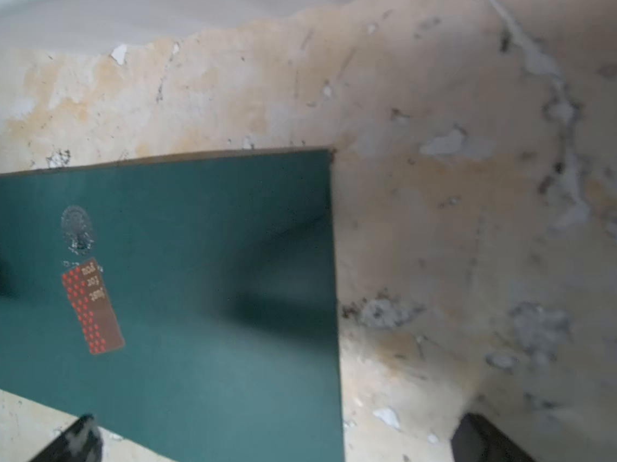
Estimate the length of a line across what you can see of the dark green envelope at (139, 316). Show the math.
True span ≈ 11.3 cm
Edge pixels: (132, 161), (146, 446)
Span in pixels = sqrt((146 - 132)^2 + (446 - 161)^2) = 285 px
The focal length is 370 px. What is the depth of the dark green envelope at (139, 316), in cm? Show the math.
Distance from the camera = focal length * true span / span in pixels = 370 * 11.3 / 285 = 14.7 cm
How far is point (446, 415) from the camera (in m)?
0.102
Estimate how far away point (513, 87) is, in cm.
8.2
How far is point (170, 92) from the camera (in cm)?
12.0
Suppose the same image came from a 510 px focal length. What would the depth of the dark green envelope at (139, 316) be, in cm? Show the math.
Distance from the camera = focal length * true span / span in pixels = 510 * 11.3 / 285 = 20.2 cm
